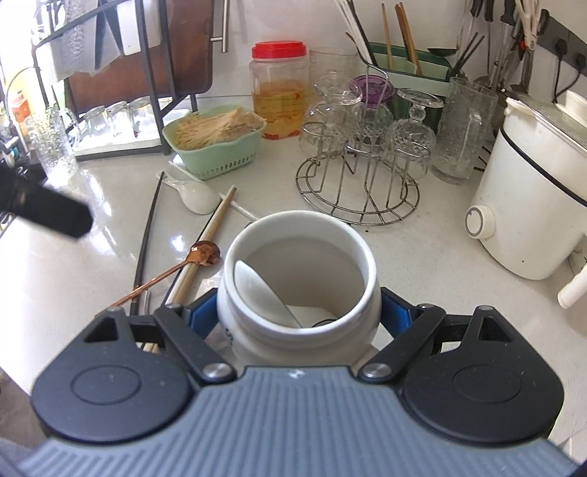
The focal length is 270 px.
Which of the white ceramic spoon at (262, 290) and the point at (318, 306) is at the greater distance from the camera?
The point at (318, 306).
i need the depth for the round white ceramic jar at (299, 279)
~0.145 metres.
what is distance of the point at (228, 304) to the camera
~0.101 metres.
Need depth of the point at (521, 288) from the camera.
~0.240 metres.
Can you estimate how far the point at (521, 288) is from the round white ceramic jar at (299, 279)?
~0.291 metres.
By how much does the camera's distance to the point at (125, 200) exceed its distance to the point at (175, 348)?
~0.280 metres.
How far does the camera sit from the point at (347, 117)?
~0.318 metres.
